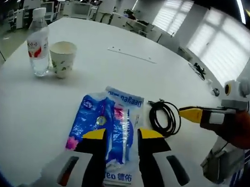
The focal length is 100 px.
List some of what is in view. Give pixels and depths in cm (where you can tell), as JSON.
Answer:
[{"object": "white table", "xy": [110, 74], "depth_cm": 30.9}, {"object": "clear water bottle", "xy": [38, 42]}, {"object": "coiled black cable", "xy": [165, 117]}, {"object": "thin strip", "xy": [131, 55], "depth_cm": 46.6}, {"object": "paper cup", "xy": [62, 58], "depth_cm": 16.9}]

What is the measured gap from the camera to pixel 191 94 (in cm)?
50.0

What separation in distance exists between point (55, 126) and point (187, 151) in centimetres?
37.2

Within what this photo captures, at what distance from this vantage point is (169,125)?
262 mm

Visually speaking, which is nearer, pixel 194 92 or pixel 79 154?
pixel 79 154

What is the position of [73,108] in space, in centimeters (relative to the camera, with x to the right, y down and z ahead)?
(-11.1, 3.5, 18.9)

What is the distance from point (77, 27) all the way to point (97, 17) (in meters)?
2.25

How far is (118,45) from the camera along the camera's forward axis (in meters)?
0.49

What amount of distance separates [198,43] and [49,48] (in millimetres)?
3092

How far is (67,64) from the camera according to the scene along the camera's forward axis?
0.19m

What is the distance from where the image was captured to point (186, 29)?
2124 mm

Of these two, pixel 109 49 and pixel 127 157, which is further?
pixel 109 49

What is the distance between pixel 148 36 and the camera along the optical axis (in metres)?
2.72

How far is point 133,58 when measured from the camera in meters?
0.46

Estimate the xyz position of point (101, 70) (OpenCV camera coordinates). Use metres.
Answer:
(-0.076, -0.074, 0.302)

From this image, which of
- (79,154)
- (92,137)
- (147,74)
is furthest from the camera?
(147,74)

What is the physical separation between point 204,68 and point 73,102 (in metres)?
2.72

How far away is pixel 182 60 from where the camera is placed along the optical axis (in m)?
1.08
